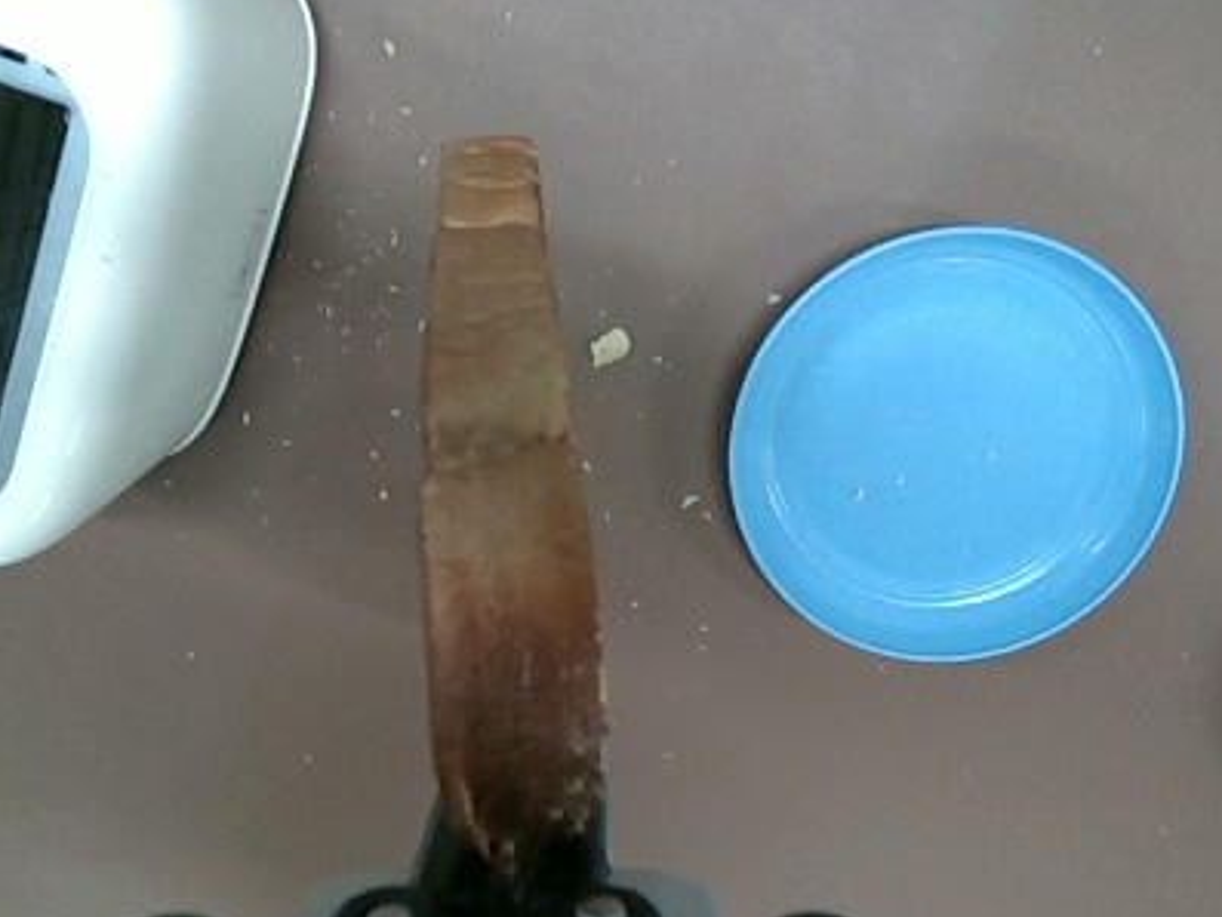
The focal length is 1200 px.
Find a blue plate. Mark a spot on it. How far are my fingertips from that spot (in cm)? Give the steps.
Where the fingertips would meet: pixel (523, 821), depth ~ 16.4 cm
Blue plate: pixel (961, 416), depth ~ 53.1 cm
Ahead = object depth - fingertip depth = 53.1 - 16.4 = 36.7 cm
Right of the fingertips ~ 17.2 cm
Down from the fingertips ~ -4.1 cm
Distance = sqrt(ahead**2 + right**2 + down**2) = sqrt(36.7**2 + 17.2**2 + (-4.1)**2) = 40.7 cm
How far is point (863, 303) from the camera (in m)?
0.52
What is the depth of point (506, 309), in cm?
16.5
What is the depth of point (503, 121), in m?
0.51
